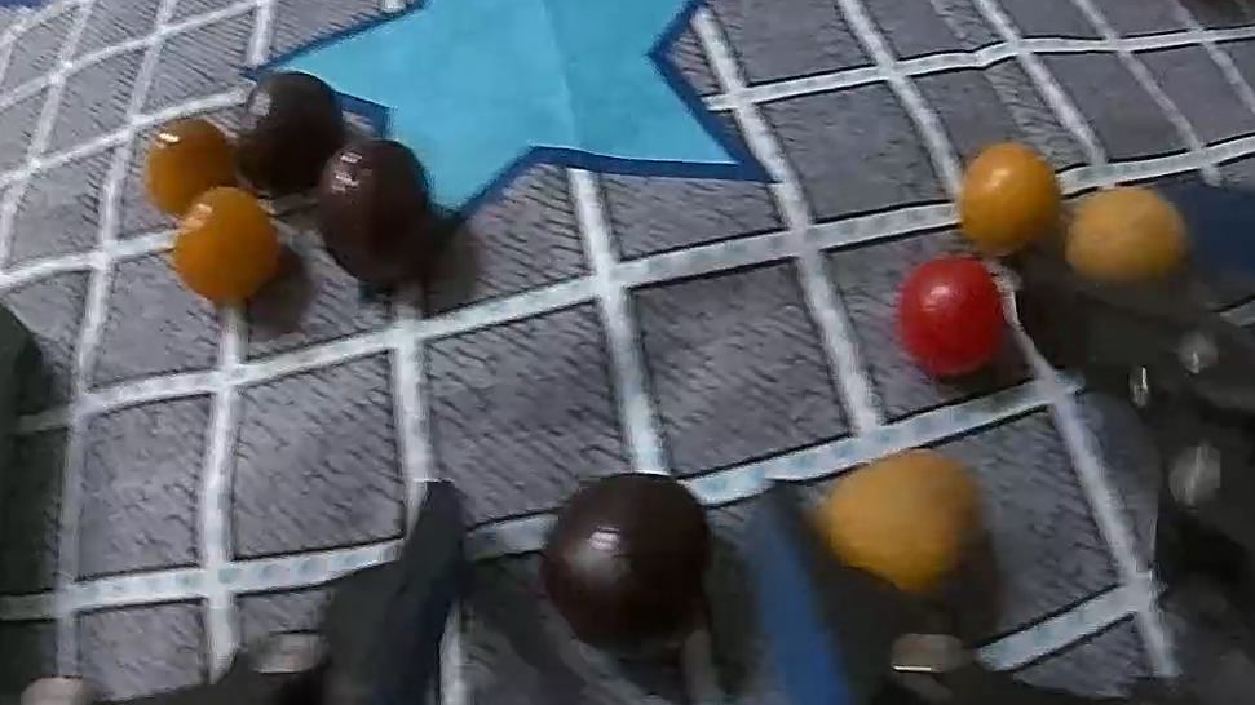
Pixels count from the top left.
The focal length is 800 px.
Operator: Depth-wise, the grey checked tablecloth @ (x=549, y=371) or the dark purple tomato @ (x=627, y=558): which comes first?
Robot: Closer: the dark purple tomato
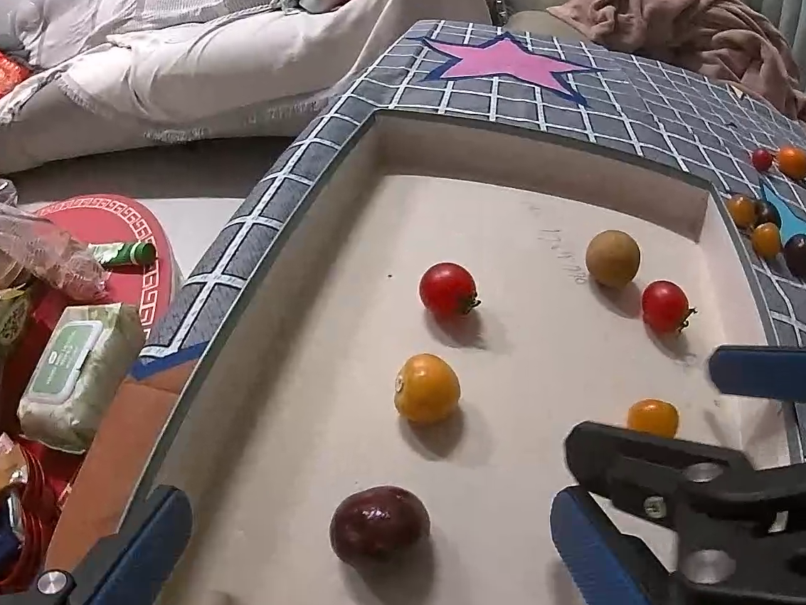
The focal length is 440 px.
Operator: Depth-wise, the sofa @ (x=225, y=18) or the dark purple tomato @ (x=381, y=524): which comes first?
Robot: Closer: the dark purple tomato
